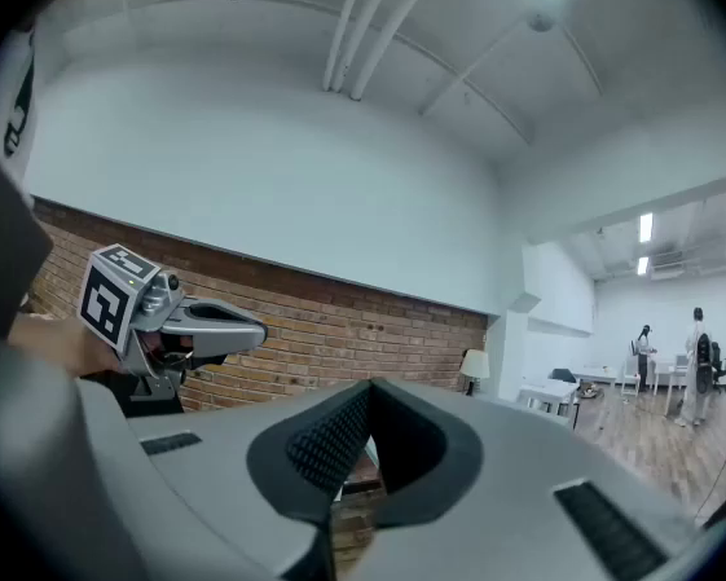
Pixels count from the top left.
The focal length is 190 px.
* **depth reading for point (536, 357):** 73.4 inches
* **distance to point (408, 216) minus distance to point (241, 384):** 10.1 inches
* **sensor-to-point (513, 331) distance:** 52.6 inches
* **point (454, 128) vs point (224, 120) closest:** point (224, 120)
